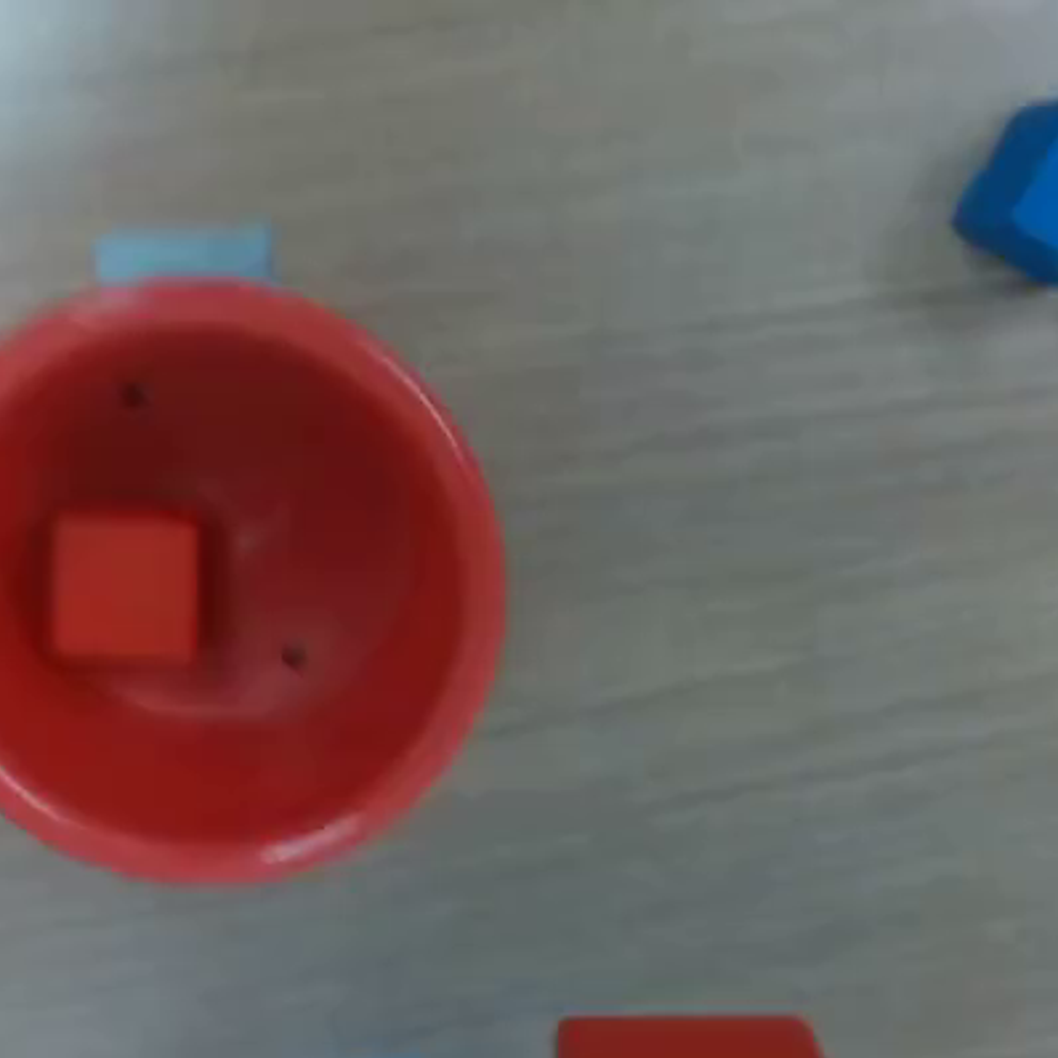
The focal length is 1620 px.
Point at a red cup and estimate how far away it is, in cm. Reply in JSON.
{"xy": [235, 405], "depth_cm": 31.1}
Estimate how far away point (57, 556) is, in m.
0.289
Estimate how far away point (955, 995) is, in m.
0.358
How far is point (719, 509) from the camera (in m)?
0.328
